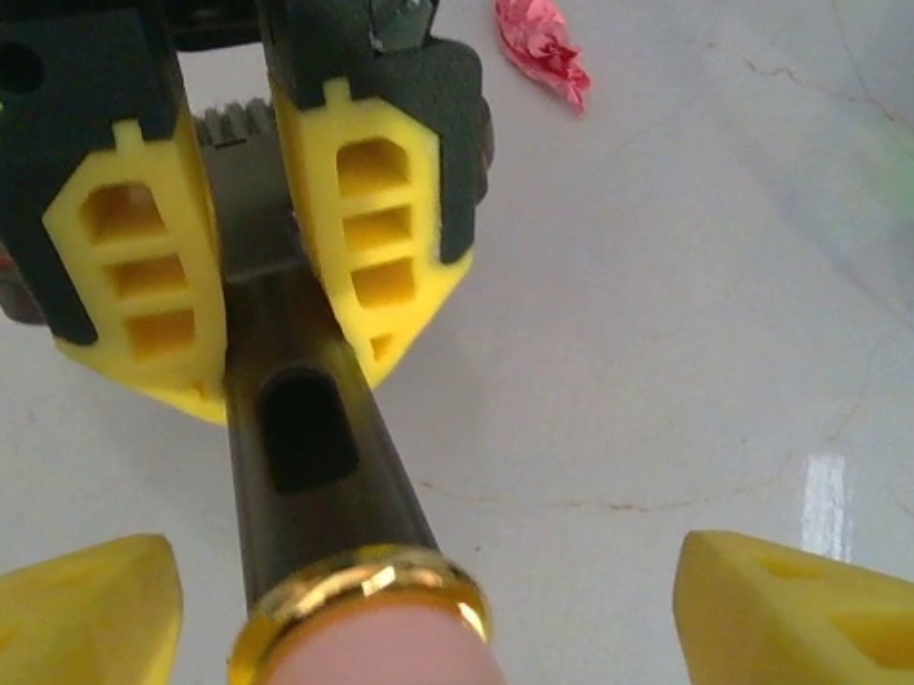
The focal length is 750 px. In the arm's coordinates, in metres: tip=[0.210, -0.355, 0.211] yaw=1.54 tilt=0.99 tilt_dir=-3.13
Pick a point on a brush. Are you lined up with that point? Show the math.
Brush: pixel (308, 429)
Where the gripper would land if lowered vertically: (426, 571)
Offset right in the picture ≈ -0.016 m
Offset up in the picture ≈ 0.020 m
Picture right, in the arm's axes = (cos(yaw), sin(yaw)) = (cos(1.54), sin(1.54)) = (0.031, 1.000)
Picture up, in the arm's axes = (-sin(yaw), cos(yaw)) = (-1.000, 0.031)
Move = offset right × picture right + offset up × picture up = -0.016 × (0.031, 1.000) + 0.020 × (-1.000, 0.031) = (-0.020, -0.015) m
Target = tip + move = (0.210, -0.355) + (-0.020, -0.015) = (0.190, -0.370) m
Distance to move = √((-0.020)² + (-0.015)²) = 0.025 m
Lined up (within 0.02 m)? 0.025 ≥ 0.02, so no
